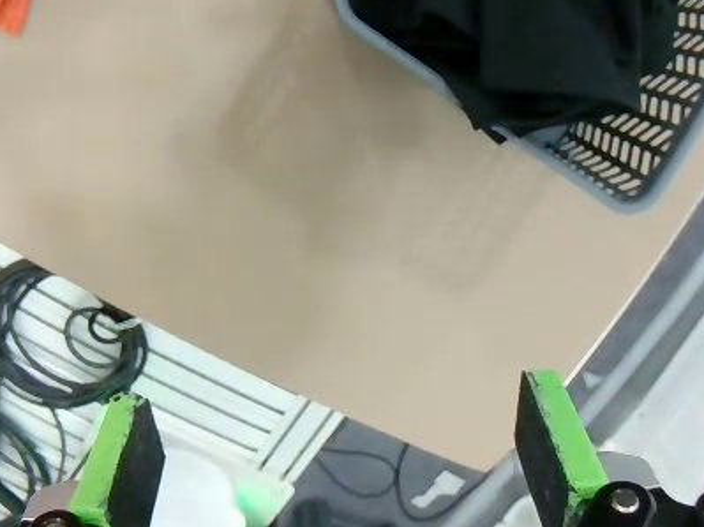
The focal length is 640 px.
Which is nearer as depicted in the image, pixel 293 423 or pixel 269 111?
pixel 269 111

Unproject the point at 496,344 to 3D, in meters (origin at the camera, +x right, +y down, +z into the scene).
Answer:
(0.119, 0.068, 0.520)

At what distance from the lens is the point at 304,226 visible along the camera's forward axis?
459 millimetres

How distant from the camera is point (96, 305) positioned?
23.54 inches

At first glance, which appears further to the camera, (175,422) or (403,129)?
(175,422)

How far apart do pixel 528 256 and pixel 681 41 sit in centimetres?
20.3

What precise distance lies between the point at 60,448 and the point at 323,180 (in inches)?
18.43

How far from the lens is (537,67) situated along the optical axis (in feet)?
0.886

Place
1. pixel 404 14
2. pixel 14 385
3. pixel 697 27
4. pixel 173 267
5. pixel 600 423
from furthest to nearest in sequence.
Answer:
pixel 600 423
pixel 14 385
pixel 173 267
pixel 697 27
pixel 404 14

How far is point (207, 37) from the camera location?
399 millimetres

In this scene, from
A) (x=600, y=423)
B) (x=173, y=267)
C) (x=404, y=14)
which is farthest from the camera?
(x=600, y=423)

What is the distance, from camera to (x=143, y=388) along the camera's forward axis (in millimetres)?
648

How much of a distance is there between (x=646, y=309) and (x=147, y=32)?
156.8 cm

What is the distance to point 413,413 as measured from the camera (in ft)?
1.755

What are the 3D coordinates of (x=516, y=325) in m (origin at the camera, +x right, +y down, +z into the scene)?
(0.135, 0.052, 0.516)

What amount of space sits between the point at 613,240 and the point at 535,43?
280mm

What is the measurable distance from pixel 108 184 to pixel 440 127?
23.8 cm

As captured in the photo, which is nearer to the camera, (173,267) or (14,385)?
(173,267)

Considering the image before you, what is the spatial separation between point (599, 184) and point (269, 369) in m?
0.283

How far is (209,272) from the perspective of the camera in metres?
0.461

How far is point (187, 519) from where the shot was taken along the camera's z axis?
0.633 meters

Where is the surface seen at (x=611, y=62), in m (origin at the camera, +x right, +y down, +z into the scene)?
(0.118, -0.091, 0.266)

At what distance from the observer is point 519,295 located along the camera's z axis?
19.92 inches
